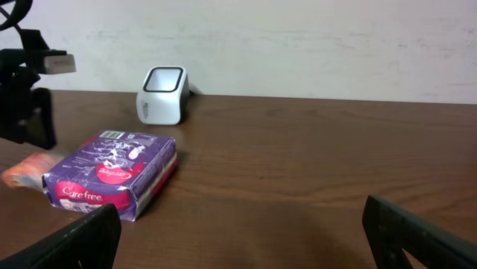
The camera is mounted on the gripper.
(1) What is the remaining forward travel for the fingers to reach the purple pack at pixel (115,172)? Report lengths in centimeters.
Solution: I'd say 16.4 centimeters.
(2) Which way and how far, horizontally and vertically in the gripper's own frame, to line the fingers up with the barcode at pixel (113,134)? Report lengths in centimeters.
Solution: It's 18.0 centimeters left and 7.6 centimeters down.
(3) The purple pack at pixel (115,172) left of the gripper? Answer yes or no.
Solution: yes
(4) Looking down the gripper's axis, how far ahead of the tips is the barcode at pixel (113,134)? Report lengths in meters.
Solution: I'd say 0.244 meters.
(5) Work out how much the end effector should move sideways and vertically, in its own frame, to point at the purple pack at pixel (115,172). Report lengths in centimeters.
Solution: Move 14.2 centimeters left and 8.6 centimeters down.
